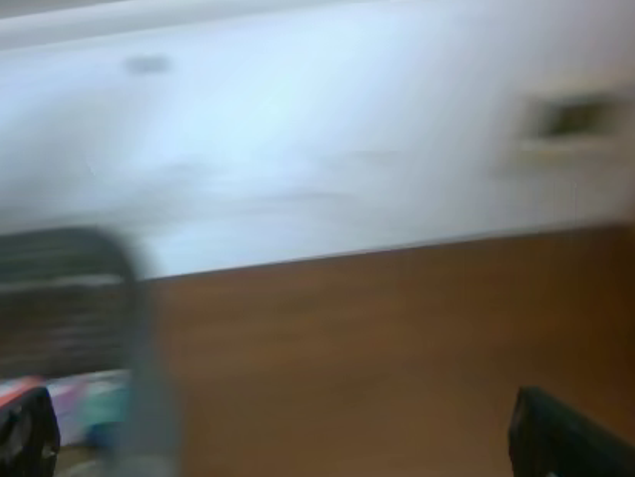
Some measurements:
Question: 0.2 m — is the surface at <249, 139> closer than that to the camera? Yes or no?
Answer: no

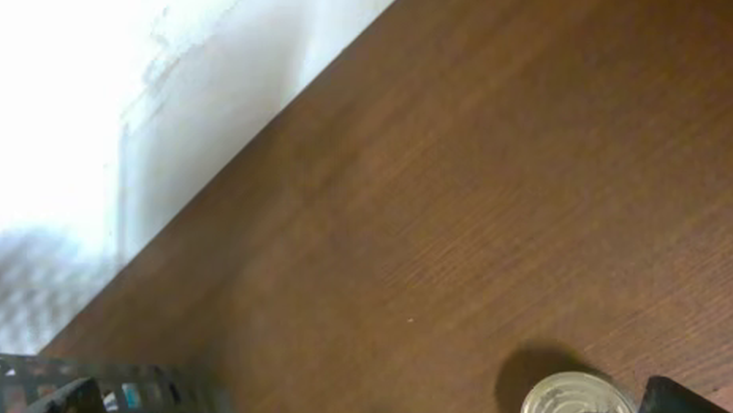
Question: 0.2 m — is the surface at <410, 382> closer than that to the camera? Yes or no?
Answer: no

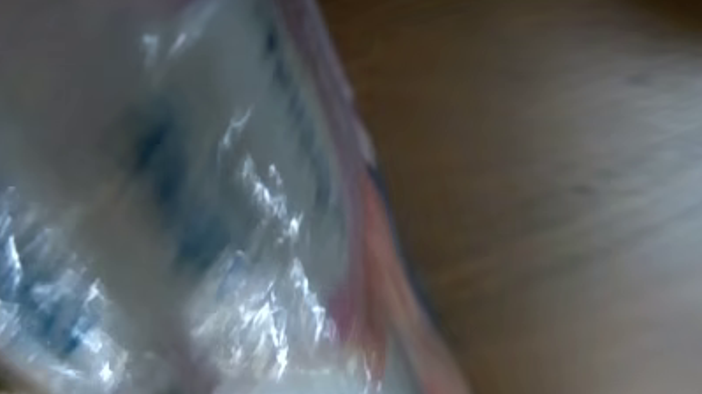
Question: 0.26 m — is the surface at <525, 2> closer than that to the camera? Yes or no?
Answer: yes

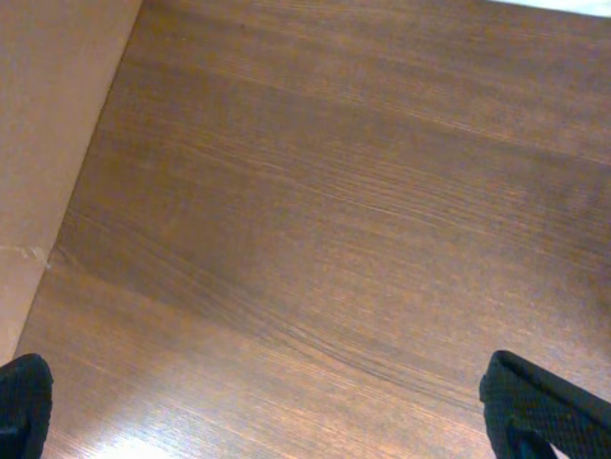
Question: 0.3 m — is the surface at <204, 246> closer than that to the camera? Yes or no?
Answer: no

